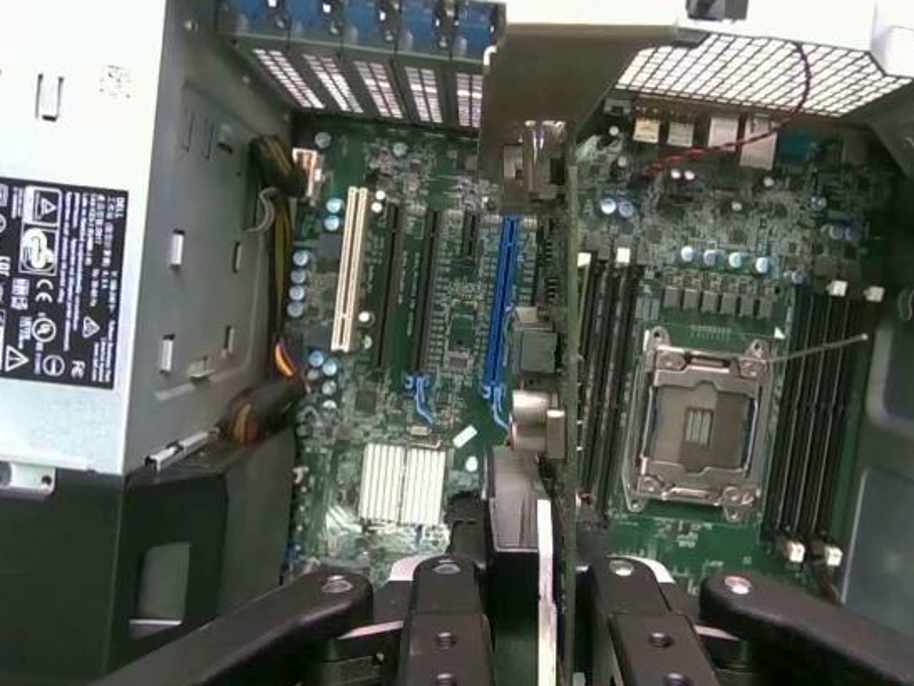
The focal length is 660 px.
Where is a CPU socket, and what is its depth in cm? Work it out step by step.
Location: (697, 429)
Edges: (690, 502), (706, 352)
Size in the image = √((706 − 690)² + (502 − 352)²) = 151 px
True size ≈ 8.3 cm
Distance = focal length × true size / size in the image = 660 × 8.3 / 151 = 36.3 cm
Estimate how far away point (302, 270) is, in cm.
34.9
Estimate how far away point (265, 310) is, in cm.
34.6
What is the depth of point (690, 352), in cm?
35.7
